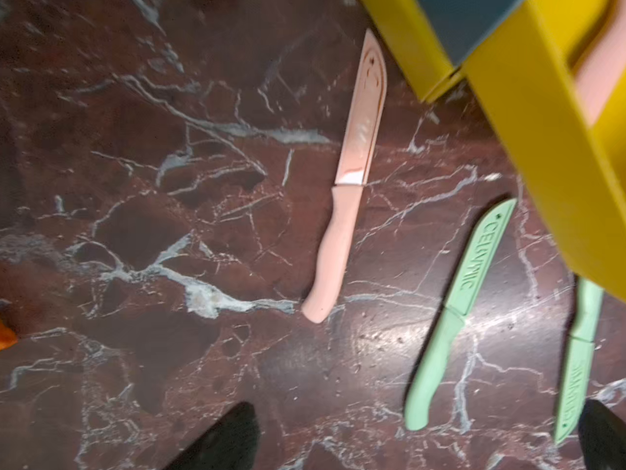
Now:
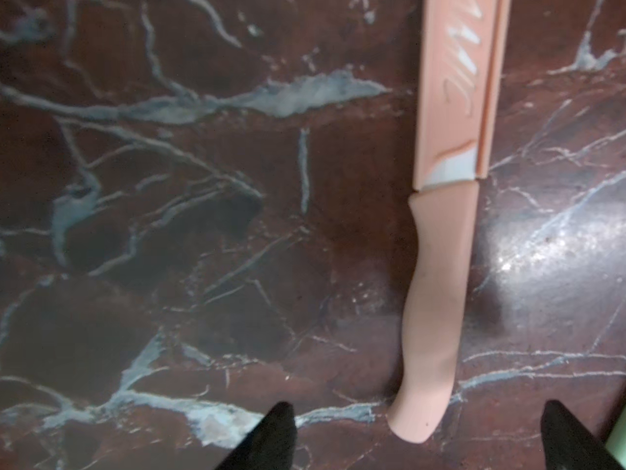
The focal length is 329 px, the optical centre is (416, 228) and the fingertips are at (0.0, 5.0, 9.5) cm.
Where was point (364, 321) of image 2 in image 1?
[299, 249]
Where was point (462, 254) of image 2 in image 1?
[352, 219]
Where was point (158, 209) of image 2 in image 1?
[215, 169]
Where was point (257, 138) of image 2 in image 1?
[270, 149]
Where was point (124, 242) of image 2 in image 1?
[192, 181]
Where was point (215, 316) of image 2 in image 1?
[223, 229]
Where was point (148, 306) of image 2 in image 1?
[190, 217]
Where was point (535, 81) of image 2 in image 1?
[391, 151]
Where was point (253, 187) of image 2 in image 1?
[262, 169]
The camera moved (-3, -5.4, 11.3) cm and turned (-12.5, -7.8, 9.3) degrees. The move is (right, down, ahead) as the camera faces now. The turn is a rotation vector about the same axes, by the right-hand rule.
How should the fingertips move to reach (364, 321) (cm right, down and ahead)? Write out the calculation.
Same point in image 1: (299, 249)
Lens distortion: small
Corrected for the turn = (299, 249) rotated by (12.5, 7.8, -9.3) degrees = (346, 192)
Disparity in y = 192 - 321 = -129 px
Pixels from centre = 192 - 228 = -36 px
Depth = (focal length × move down - pixels from centre × move ahead) / disparity = (329 × (-5.4) - (-36) × 11.3) / (-129) = (-1776.6 - (-406.8)) / (-129) = -1369.8 / (-129) = 10.6 cm
Right of the camera ≈ -1.7 cm
Down from the camera ≈ 2.8 cm
From the fingertips = (right, down, depth) - fingertips = (-1.7, 2.8, 10.6) - (0.0, 5.0, 9.5) = (-1.7, -2.2, 1.1) cm
Between the fingers? no
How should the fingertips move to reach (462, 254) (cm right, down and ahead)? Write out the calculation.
Same point in image 1: (352, 219)
Lens distortion: small
Corrected for the turn = (352, 219) rotated by (12.5, 7.8, -9.3) degrees = (390, 154)
Disparity in y = 154 - 254 = -100 px
Pixels from centre = 154 - 228 = -74 px
Depth = (focal length × move down - pixels from centre × move ahead) / disparity = (329 × (-5.4) - (-74) × 11.3) / (-100) = (-1776.6 - (-836.2)) / (-100) = -940.4 / (-100) = 9.4 cm
Right of the camera = (x - centre x) × depth / focal length = (462 - 416) × 9.4 / 329 = 1.3 cm
Down from the camera = (y - centre y) × depth / focal length = (254 - 228) × 9.4 / 329 = 0.7 cm
From the fingertips = (right, down, depth) - fingertips = (1.3, 0.7, 9.4) - (0.0, 5.0, 9.5) = (1.3, -4.3, -0.1) cm
Between the fingers? no
